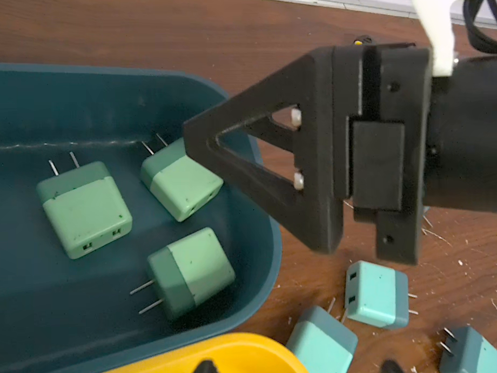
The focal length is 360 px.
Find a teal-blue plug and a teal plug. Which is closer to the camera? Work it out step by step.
Teal-blue plug: pixel (475, 367), depth ≈ 28.8 cm
Teal plug: pixel (89, 217), depth ≈ 22.7 cm
Comparison: 22.7 < 28.8
Closer: teal plug
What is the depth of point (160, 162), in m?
0.260
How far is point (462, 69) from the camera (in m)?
0.124
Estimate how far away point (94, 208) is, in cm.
23.0
